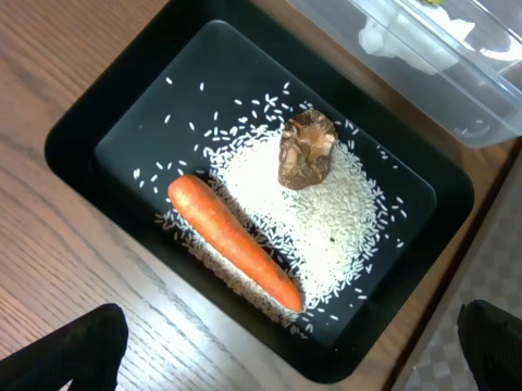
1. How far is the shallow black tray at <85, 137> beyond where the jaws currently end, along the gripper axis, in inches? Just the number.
7.6
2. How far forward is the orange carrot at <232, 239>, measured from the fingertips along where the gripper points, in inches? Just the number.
5.8
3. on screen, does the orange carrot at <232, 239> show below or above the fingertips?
above
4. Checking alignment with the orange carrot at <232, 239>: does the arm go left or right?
left
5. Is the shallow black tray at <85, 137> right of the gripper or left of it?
left
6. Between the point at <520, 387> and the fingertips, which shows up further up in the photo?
the fingertips
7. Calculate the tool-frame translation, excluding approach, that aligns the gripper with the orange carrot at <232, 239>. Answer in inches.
left: 1.8 and down: 2.8
